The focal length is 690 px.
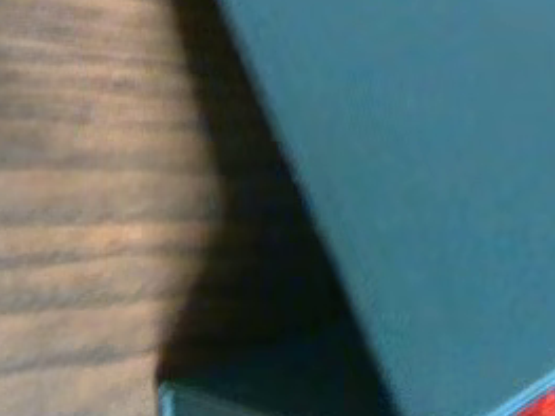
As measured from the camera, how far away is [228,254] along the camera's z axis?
0.197 metres

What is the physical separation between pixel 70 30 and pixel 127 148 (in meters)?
0.031

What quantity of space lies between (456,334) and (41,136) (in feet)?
0.328

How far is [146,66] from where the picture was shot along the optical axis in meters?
0.173

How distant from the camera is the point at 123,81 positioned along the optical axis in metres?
0.168

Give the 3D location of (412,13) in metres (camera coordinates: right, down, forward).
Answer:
(0.035, -0.051, 0.187)

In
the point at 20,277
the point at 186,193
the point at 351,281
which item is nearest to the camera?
the point at 351,281

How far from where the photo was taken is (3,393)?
0.148m

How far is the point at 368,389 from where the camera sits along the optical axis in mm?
169

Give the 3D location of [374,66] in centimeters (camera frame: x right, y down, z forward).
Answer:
(2.2, -3.2, 16.4)

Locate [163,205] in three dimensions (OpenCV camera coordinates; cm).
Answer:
(-3.0, 0.0, 18.0)

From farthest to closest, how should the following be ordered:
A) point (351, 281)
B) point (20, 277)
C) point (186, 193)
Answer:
1. point (186, 193)
2. point (20, 277)
3. point (351, 281)

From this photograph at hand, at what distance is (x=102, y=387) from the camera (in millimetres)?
167

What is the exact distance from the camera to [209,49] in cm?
18.9

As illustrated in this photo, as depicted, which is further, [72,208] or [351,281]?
[72,208]

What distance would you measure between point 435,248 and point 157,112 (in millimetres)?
77

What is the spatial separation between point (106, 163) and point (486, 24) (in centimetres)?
12.3

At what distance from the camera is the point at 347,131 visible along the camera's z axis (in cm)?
14.7

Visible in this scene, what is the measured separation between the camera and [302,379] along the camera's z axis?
179 mm

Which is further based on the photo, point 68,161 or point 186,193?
point 186,193

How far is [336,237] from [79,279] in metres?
0.067

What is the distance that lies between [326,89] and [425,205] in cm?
3.3

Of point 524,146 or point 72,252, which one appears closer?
point 72,252
